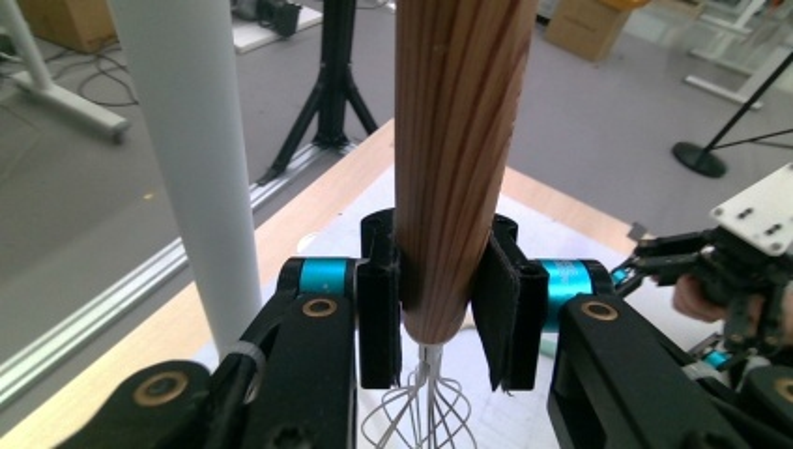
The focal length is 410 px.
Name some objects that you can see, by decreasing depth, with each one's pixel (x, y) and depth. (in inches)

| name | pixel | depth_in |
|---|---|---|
| cardboard box | [586, 28] | 106.7 |
| black round base stand | [694, 158] | 83.0 |
| black tripod stand | [700, 159] | 82.4 |
| black tripod stand | [335, 86] | 56.4 |
| white paper sheet | [498, 420] | 15.4 |

